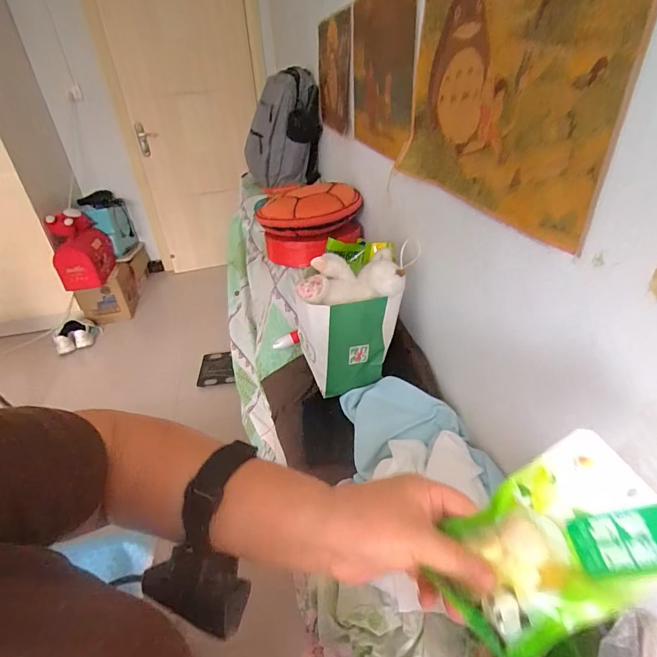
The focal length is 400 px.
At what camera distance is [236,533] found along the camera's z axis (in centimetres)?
26.4

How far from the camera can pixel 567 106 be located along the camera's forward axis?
1.247ft

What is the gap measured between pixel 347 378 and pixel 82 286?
229.3 centimetres

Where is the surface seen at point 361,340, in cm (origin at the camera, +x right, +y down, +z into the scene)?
(6.7, 2.4, 79.6)

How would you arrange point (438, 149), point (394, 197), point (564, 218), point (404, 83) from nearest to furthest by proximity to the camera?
point (564, 218) → point (438, 149) → point (394, 197) → point (404, 83)

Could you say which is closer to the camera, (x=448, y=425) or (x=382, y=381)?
(x=448, y=425)

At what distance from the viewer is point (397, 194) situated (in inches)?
31.41

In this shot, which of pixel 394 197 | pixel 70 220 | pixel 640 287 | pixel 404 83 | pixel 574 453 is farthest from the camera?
pixel 70 220

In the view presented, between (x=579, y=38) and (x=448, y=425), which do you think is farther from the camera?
(x=448, y=425)

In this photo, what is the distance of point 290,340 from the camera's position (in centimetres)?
100.1

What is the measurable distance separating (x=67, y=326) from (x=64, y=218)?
2.197ft

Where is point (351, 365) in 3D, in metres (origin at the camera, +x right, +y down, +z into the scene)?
(0.048, 0.077, 0.818)

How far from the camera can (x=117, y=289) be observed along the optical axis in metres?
2.48

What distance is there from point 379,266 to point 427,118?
0.856 feet

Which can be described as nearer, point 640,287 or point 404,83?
point 640,287

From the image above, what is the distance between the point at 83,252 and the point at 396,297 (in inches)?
93.30

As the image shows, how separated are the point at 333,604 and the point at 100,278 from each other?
2.47 m

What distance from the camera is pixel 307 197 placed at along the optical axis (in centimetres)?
113.6

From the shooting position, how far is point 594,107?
35.2 cm

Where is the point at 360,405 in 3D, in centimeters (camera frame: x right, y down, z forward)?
(6.5, 15.9, 81.7)

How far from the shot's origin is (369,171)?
1279mm

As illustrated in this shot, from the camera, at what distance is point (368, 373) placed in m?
0.84

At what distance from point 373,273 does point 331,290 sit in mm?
88
